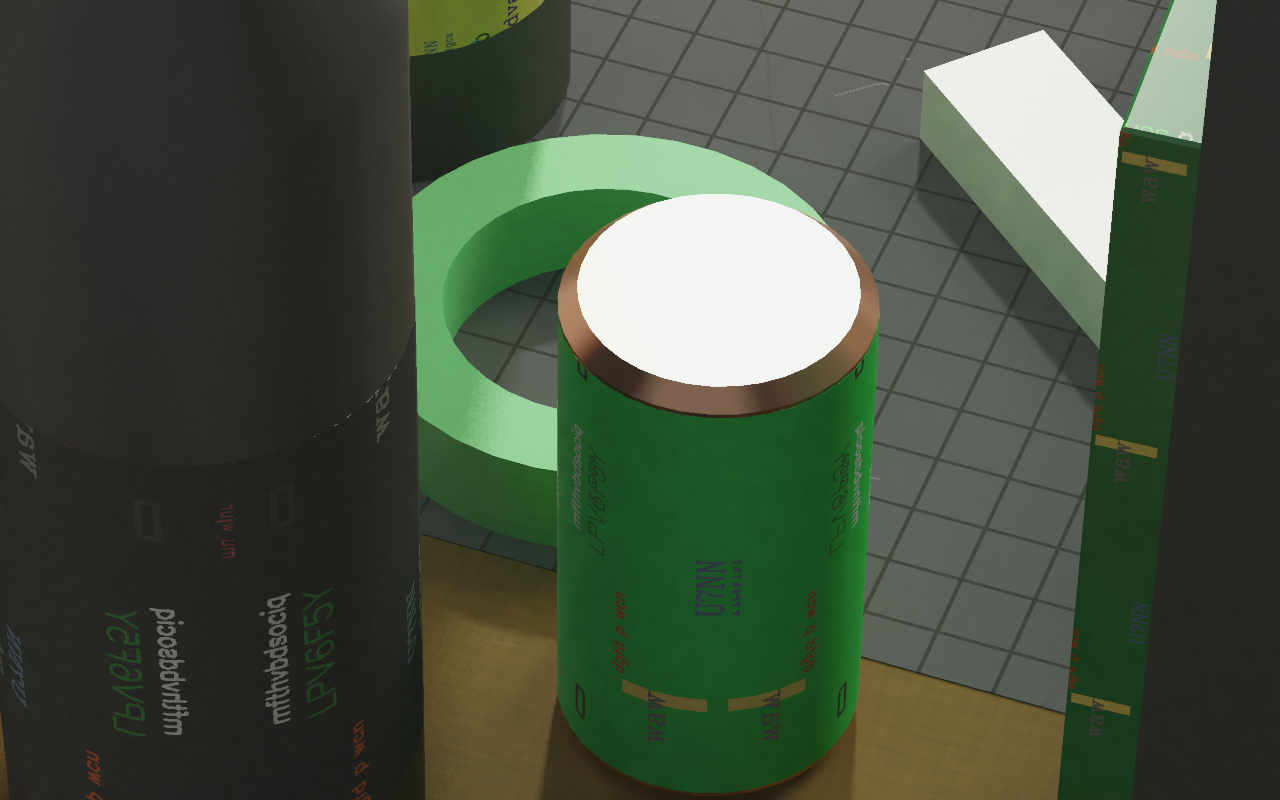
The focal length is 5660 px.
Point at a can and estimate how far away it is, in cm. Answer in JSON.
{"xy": [713, 491], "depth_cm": 115.0}
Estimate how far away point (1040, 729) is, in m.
1.235
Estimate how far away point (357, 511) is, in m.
1.100
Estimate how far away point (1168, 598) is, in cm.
94.7
